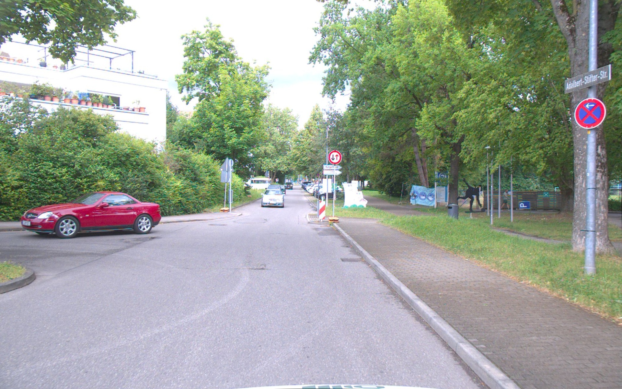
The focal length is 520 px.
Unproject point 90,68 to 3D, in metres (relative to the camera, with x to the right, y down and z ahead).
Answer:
(-13.90, -7.22, 32.23)

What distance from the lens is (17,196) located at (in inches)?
714

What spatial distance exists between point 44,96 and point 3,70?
540 centimetres

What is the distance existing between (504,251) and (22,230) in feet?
47.0

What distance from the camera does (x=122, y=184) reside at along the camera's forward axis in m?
21.6

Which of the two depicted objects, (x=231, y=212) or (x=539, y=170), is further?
(x=231, y=212)

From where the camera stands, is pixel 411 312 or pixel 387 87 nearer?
pixel 411 312

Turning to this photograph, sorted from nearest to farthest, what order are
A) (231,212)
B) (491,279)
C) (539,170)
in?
(491,279), (539,170), (231,212)

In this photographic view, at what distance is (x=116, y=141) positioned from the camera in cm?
2173

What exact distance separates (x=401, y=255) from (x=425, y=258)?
0.78 m

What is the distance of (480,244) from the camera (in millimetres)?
11973

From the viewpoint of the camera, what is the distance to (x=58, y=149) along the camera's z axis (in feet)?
64.6

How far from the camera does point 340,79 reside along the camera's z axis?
37678mm

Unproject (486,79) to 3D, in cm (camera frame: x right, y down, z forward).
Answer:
(872, -546, 2681)

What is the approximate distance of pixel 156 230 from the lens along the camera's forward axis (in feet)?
55.2

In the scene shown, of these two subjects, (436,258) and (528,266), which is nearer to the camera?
(528,266)

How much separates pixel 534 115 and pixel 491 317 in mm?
19961

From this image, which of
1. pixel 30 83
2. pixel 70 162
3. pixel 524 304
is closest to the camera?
pixel 524 304

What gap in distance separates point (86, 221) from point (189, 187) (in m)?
11.6

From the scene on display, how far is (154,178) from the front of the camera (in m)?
23.6

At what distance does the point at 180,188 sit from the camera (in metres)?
25.6

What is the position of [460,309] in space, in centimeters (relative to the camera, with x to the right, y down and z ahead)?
(177, 137, 638)

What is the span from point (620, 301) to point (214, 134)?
40056 mm
